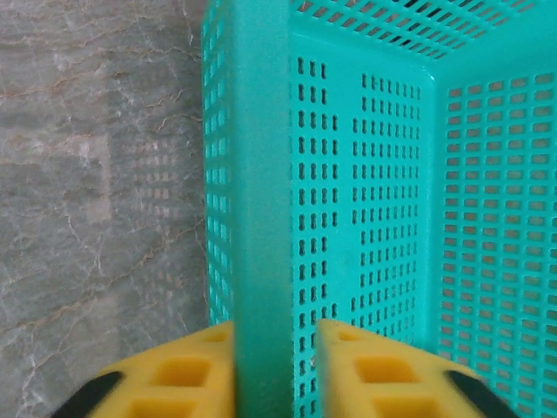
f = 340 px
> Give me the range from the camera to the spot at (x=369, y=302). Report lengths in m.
0.247 m
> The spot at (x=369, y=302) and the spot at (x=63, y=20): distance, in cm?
23.9 cm
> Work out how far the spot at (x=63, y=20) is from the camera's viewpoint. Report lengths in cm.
14.1 cm
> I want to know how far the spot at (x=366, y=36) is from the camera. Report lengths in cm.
20.9 cm
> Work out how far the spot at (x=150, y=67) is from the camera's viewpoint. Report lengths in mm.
160 mm
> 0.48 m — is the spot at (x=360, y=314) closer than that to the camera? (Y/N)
Y
